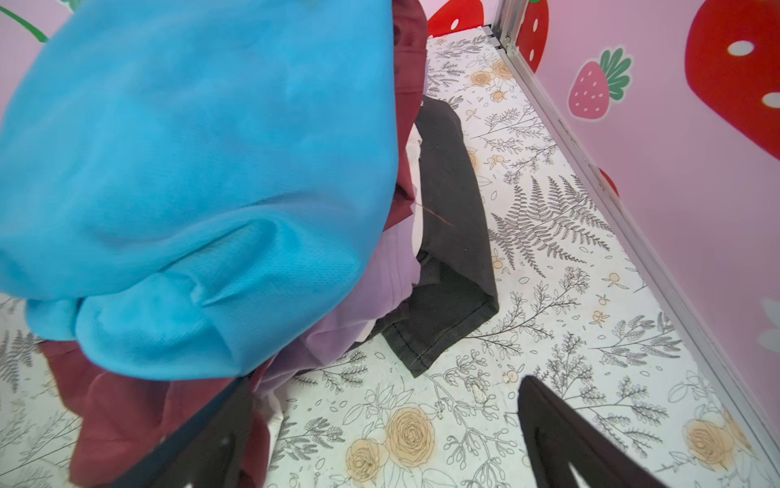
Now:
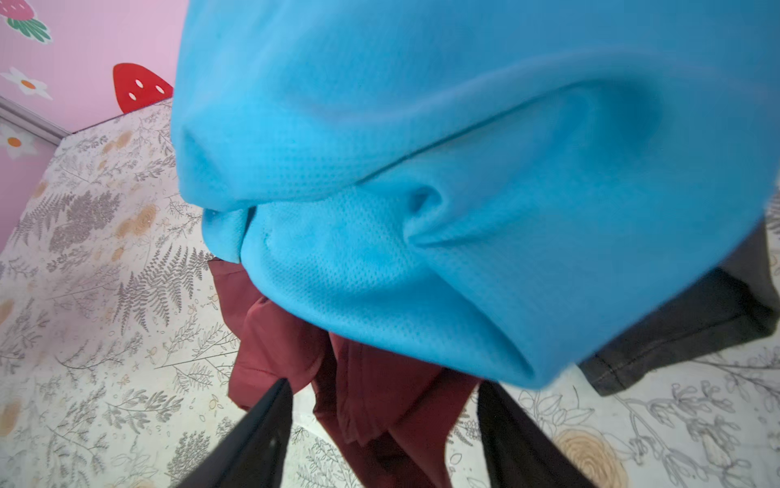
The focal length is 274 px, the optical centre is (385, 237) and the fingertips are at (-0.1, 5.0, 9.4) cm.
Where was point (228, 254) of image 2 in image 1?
[60, 334]
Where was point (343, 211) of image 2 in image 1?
[156, 288]
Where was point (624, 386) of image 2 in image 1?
[427, 366]
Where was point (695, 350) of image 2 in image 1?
[465, 330]
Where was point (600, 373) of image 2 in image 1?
[411, 361]
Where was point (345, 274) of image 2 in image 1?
[164, 333]
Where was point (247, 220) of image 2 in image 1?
[77, 302]
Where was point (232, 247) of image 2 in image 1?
[65, 326]
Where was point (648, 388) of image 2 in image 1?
[443, 363]
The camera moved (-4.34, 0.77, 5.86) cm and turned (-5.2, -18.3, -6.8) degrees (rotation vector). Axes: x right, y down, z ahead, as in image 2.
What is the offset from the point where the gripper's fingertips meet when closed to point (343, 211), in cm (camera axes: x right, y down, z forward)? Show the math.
Match in image 1: (156, 288)
Lens distortion: small
With the camera's turn undone = (156, 288) rotated by (5.2, 18.3, 6.8) degrees = (275, 238)
Disparity in x = 275 - 343 = -68 px
Pixels from centre = 275 - 385 = -110 px
Depth = (focal length * move right - pixels from centre * move ahead) / disparity = (274 * (-4.34) - (-110) * 5.86) / (-68) = (-1189.16 - (-644.6)) / (-68) = -544.56 / (-68) = 8.0 cm
Right of the camera = (x - centre x) * depth / focal length = (343 - 385) * 8.0 / 274 = -1.2 cm
Down from the camera = (y - centre y) * depth / focal length = (211 - 237) * 8.0 / 274 = -0.8 cm
From the fingertips = (right, down, depth) - fingertips = (-1.2, -0.8, 8.0) - (-0.1, 5.0, 9.4) = (-1.1, -5.8, -1.4) cm
Between the fingers? no
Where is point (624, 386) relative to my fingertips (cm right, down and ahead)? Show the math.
Match in image 1: (427, 366)
Lens distortion: small
With the camera's turn undone = (427, 366) rotated by (5.2, 18.3, 6.8) degrees = (505, 357)
Disparity in x = 505 - 624 = -119 px
Pixels from centre = 505 - 385 = 120 px
Depth = (focal length * move right - pixels from centre * move ahead) / disparity = (274 * (-4.34) - 120 * 5.86) / (-119) = (-1189.16 - 703.2) / (-119) = -1892.36 / (-119) = 15.9 cm
Right of the camera ~ 14.0 cm
Down from the camera ~ 8.1 cm
From the fingertips = (right, down, depth) - fingertips = (14.0, 8.1, 15.9) - (-0.1, 5.0, 9.4) = (14.1, 3.1, 6.5) cm
Between the fingers? no
